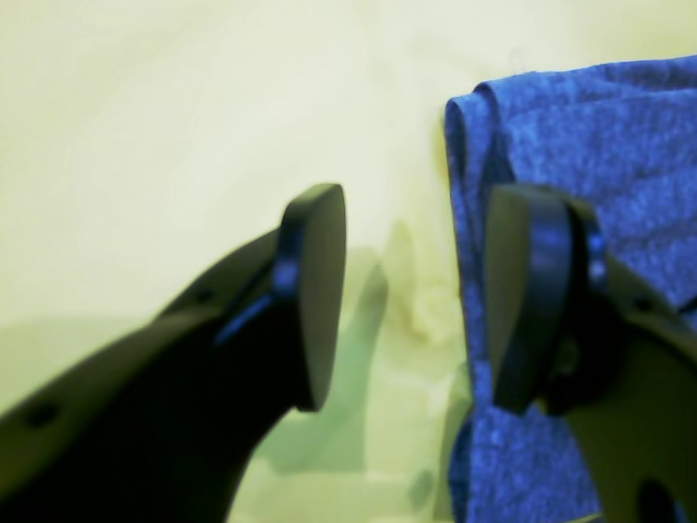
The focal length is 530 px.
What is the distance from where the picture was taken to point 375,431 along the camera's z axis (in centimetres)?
19.3

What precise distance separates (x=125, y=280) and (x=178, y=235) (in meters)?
0.021

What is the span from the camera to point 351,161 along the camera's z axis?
17.5 cm

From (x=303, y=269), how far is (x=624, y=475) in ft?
0.198

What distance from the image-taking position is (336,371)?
18.8 cm

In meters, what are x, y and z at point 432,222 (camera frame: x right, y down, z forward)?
(0.029, -0.013, 0.180)

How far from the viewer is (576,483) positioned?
0.621 feet

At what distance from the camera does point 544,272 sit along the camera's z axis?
8.0cm

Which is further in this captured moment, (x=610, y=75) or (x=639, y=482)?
(x=610, y=75)

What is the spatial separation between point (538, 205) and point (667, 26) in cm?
14.2

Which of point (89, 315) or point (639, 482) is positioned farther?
point (89, 315)

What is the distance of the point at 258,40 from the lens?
0.167 m

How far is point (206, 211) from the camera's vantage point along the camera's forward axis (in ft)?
0.576

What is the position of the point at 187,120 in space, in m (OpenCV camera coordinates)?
(-0.048, -0.043, 0.170)

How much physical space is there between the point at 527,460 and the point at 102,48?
0.622ft

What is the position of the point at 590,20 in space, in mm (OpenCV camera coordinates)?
(83, -83, 170)

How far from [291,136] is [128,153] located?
48 millimetres

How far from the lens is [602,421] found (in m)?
0.083

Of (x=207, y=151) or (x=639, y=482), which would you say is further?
(x=207, y=151)

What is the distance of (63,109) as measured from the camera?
0.168 m
